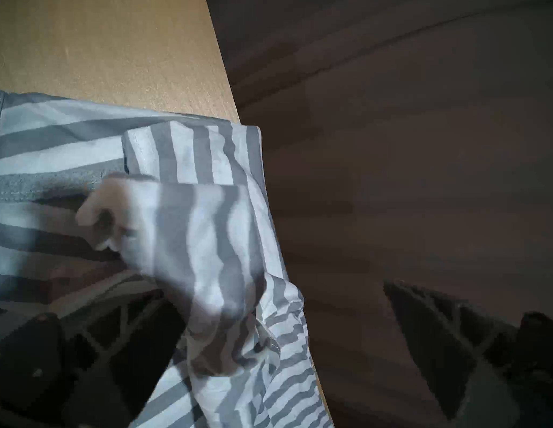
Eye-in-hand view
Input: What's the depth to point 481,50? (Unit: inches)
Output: ~17.7in
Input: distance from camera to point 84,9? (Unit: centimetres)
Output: ~15.3cm
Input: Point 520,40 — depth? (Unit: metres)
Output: ~0.384m
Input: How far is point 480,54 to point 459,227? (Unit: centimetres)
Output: ~41.5cm
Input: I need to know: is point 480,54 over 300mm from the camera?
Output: yes
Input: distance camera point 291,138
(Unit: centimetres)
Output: ~91.1cm
